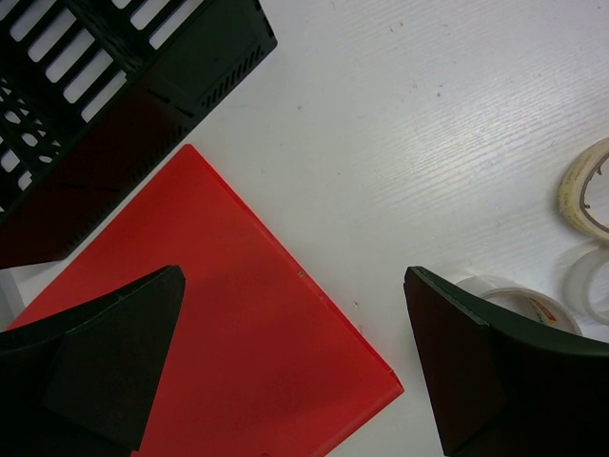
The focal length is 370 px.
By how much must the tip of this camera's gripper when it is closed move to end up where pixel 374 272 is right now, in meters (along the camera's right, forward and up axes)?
(0.055, 0.125, -0.013)

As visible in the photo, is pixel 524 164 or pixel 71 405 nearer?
pixel 71 405

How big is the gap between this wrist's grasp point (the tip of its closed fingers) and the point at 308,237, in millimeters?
132

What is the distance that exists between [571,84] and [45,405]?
323 millimetres

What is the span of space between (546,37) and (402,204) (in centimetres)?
14.9

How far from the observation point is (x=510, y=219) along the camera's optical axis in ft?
0.853

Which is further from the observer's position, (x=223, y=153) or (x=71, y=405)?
(x=223, y=153)

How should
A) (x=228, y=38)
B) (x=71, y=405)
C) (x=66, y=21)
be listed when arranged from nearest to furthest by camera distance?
(x=71, y=405), (x=228, y=38), (x=66, y=21)

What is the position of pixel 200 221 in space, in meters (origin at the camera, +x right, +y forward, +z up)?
(-0.081, 0.282, 0.009)

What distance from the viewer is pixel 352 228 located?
0.276 m

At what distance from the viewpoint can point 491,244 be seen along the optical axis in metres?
0.262

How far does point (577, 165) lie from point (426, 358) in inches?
8.10

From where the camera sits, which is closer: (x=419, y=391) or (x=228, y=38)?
(x=228, y=38)

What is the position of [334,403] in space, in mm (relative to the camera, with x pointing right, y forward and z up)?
(20, 266, -122)

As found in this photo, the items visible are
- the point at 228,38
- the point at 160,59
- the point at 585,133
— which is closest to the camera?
the point at 160,59

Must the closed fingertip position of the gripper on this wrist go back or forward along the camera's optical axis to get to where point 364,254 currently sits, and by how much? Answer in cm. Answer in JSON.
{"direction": "forward", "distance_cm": 12.6}

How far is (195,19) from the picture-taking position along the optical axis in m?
0.196

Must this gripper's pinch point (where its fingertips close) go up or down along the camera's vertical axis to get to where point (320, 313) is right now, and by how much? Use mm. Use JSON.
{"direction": "down", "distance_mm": 41}

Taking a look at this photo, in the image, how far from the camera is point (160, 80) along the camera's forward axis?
215mm

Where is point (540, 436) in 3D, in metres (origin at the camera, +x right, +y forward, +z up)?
(0.043, 0.068, -0.037)

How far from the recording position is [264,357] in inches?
10.86

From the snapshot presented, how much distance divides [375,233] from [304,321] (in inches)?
3.22

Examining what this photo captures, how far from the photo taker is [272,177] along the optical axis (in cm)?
28.3

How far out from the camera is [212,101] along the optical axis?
27.7cm

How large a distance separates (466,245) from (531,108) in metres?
0.105

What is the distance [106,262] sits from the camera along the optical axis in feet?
0.974

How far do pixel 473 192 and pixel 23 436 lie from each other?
0.267m
